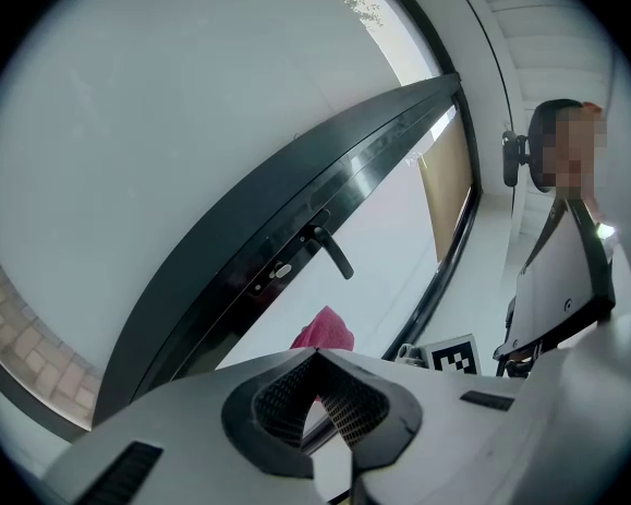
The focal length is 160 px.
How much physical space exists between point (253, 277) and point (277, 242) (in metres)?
0.063

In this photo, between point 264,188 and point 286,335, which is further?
point 286,335

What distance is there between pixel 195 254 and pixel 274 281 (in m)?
0.125

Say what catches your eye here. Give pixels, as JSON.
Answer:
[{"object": "cloth", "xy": [326, 329]}, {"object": "handle", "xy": [330, 251]}]

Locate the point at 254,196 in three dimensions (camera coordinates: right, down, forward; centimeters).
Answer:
(-8.0, -7.4, 20.6)

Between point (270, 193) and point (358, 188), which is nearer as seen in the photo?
point (270, 193)

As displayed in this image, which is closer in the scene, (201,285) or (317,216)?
(201,285)

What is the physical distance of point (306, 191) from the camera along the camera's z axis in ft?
0.789

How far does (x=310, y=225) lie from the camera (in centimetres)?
26.4

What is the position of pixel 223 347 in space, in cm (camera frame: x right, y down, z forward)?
(-15.9, 16.3, 24.0)

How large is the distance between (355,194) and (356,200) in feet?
0.035

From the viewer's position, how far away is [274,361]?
77 millimetres

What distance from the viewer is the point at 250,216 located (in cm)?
20.7

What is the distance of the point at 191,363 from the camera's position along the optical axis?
0.679 ft

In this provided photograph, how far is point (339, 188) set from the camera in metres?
0.274

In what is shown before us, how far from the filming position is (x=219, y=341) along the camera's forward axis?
232 mm

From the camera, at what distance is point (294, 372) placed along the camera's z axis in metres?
0.073

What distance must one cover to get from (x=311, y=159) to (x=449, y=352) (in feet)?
0.983
